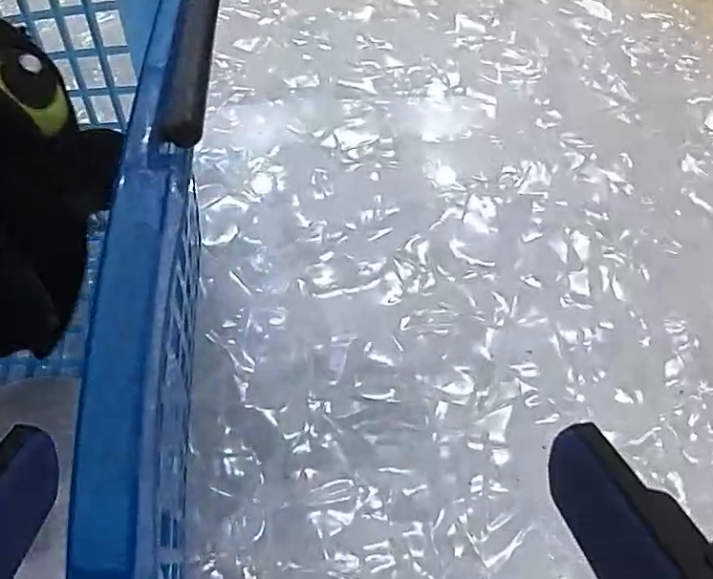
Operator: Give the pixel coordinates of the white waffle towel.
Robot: I don't see the white waffle towel anywhere in the frame.
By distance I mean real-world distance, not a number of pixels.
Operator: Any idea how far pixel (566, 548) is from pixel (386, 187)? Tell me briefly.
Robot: About 166 mm apart.
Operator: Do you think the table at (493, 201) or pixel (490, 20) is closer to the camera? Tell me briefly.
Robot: The table at (493, 201) is nearer the lens.
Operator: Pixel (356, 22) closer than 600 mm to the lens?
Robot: Yes
